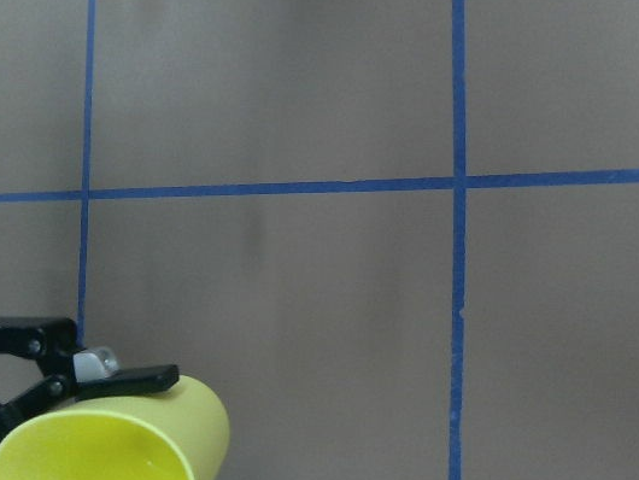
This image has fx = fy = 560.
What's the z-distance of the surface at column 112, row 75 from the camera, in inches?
about 23.6 in
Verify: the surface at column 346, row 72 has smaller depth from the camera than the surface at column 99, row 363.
no
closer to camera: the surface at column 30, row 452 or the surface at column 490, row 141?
the surface at column 30, row 452
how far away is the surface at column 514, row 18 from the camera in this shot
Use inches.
about 17.0 in
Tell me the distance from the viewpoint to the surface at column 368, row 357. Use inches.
about 18.3 in
